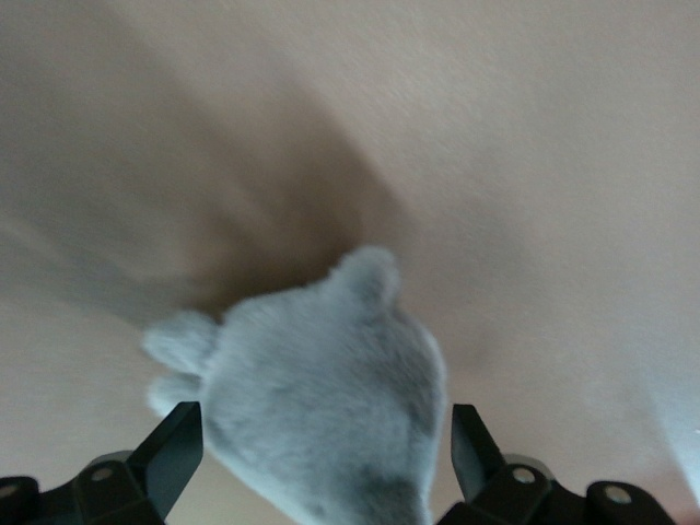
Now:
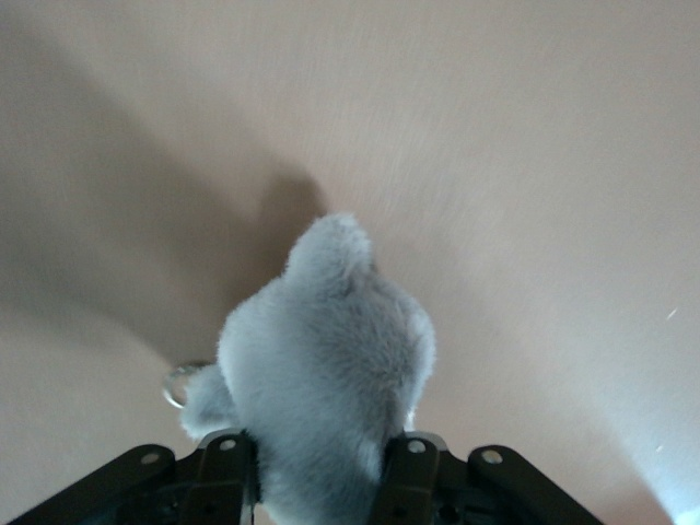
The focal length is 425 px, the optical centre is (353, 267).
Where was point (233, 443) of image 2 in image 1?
on the gripper
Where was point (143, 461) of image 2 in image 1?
on the gripper
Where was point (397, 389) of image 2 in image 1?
moved
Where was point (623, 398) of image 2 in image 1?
[670, 379]
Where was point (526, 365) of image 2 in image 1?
[576, 339]
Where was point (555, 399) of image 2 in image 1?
[599, 375]
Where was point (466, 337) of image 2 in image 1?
[521, 307]
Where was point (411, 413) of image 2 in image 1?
moved
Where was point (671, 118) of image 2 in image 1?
out of view
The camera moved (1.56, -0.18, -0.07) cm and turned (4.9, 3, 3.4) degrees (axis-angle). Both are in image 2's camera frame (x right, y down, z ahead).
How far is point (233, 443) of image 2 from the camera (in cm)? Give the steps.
In image 1: it moves with the camera, so can't triangulate
Depth ≈ 11.8 cm
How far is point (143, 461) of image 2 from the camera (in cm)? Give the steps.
In image 1: it moves with the camera, so can't triangulate
Depth ≈ 10.7 cm
